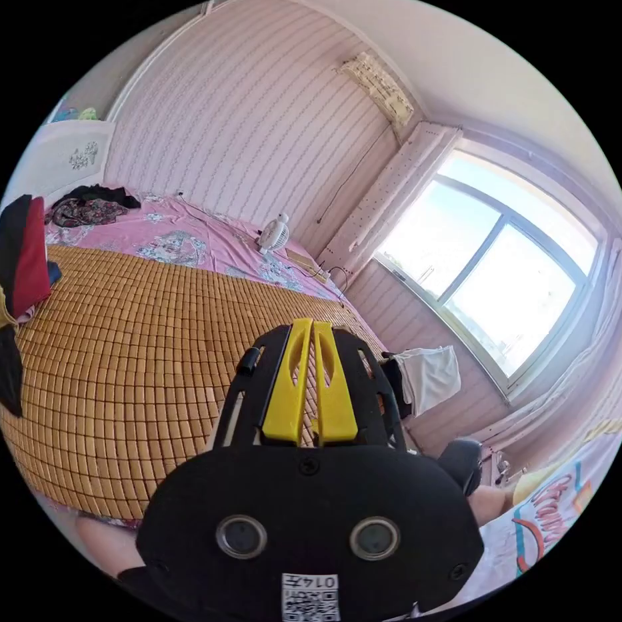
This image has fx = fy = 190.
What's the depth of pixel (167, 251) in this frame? 0.674 metres
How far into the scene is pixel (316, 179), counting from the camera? 1.681 metres
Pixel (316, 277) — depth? 1.432 metres
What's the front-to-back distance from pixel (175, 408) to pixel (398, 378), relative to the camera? 0.344 metres
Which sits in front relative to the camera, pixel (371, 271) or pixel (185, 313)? pixel (185, 313)
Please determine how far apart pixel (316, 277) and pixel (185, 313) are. 1.054 metres
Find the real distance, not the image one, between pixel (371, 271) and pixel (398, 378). 1.431 metres
